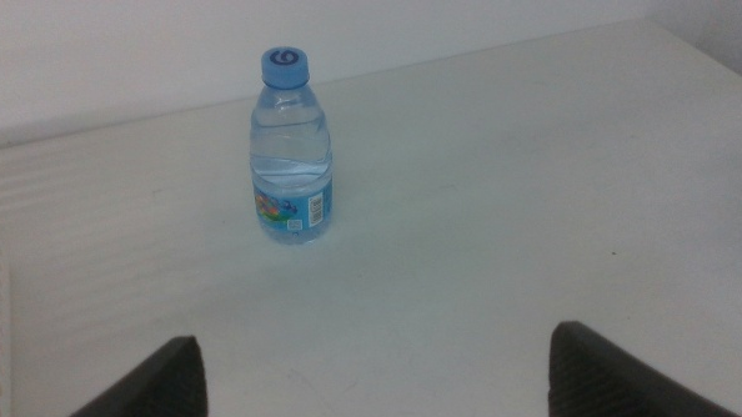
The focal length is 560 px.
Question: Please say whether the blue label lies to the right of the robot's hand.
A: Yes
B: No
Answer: B: No

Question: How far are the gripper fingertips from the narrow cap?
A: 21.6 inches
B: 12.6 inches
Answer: B: 12.6 inches

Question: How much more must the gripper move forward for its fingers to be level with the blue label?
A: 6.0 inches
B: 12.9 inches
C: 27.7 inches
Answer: B: 12.9 inches

